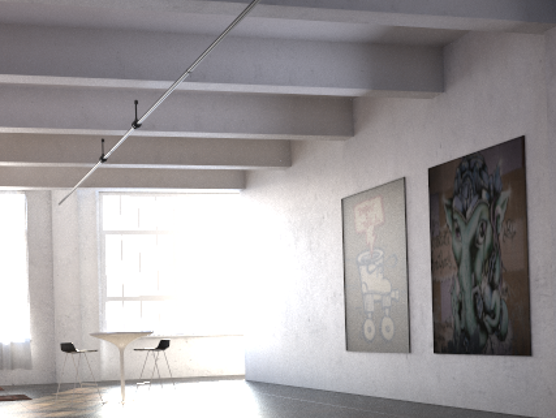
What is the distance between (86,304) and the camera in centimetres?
2277

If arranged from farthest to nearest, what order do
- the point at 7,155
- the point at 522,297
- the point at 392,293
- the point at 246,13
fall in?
the point at 7,155 → the point at 392,293 → the point at 522,297 → the point at 246,13

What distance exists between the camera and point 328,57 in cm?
1247

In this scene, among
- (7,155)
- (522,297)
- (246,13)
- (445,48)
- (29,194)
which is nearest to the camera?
(246,13)

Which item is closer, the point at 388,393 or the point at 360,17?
the point at 360,17

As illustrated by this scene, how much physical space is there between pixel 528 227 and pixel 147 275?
13.6 meters

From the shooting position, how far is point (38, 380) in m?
22.4

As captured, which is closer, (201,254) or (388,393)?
(388,393)

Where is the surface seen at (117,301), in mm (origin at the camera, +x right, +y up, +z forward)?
(-3203, -1861, 23238)

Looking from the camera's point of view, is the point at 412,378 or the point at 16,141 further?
the point at 16,141

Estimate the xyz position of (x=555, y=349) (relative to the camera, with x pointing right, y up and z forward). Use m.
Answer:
(2.44, -1.23, 9.96)

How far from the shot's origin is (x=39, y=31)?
1165cm

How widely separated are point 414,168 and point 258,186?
6915 millimetres

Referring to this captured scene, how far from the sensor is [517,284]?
11.1 meters

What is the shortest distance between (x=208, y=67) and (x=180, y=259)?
11.9 meters

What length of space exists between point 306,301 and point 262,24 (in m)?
6.68

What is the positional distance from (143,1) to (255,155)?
9.13 metres

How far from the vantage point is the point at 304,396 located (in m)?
15.3

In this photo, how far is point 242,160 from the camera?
18149mm

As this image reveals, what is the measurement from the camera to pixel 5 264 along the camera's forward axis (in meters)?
22.4

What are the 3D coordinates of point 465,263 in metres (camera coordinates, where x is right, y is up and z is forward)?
(2.00, -0.58, 12.23)

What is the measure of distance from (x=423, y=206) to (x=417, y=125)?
0.96 metres

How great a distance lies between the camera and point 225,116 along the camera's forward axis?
15.1 m
